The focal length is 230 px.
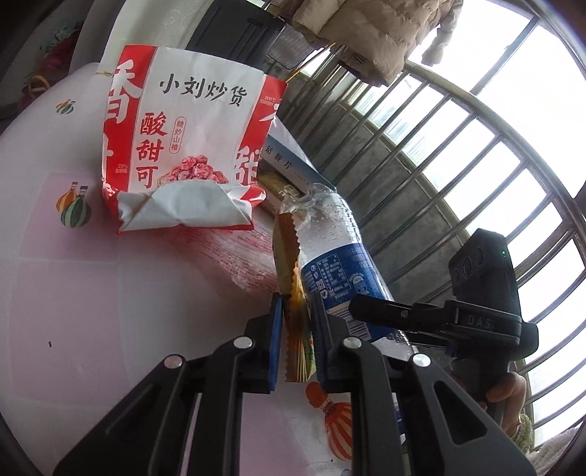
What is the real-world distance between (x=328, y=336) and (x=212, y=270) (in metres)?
0.129

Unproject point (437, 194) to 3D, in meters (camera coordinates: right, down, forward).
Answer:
(0.578, -0.206, 0.752)

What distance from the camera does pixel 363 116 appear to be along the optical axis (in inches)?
42.88

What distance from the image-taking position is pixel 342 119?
117.1cm

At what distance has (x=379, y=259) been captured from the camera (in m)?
1.062

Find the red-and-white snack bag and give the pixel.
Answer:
(182, 157)

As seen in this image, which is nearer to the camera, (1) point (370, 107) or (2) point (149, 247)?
(2) point (149, 247)

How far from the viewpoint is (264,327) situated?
8.7 cm

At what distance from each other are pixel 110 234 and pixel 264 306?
14.6cm

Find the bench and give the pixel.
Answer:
(91,311)

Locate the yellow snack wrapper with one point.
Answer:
(289,278)

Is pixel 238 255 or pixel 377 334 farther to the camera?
pixel 238 255

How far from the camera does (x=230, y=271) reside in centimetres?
18.9

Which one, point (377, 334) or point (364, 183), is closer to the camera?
point (377, 334)

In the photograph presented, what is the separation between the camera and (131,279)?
0.430 ft

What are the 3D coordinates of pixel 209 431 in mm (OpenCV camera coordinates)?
(-20, 44, 37)

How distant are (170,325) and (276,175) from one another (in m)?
0.212

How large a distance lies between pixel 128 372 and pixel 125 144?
7.28 inches

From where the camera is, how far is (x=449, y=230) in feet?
2.333

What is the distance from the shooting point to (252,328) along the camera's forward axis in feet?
0.288
